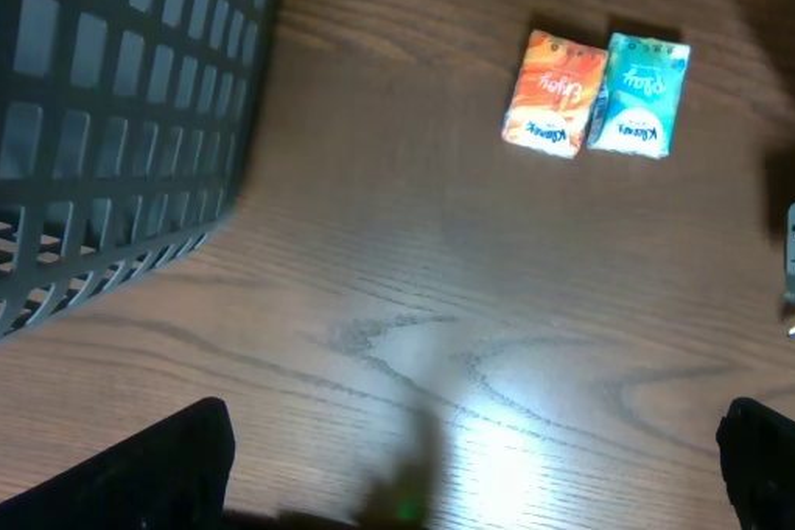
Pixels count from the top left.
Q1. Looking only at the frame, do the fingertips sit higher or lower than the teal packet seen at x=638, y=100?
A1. lower

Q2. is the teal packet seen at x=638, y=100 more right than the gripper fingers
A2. yep

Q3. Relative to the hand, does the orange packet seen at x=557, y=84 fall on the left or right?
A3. right

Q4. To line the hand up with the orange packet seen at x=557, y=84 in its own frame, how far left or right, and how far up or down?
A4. right 57mm and up 25mm

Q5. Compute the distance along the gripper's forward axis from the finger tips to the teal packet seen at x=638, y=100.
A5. 265mm

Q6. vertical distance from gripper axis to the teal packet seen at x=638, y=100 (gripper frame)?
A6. up 17mm

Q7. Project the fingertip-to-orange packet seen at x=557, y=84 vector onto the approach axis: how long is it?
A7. 275mm

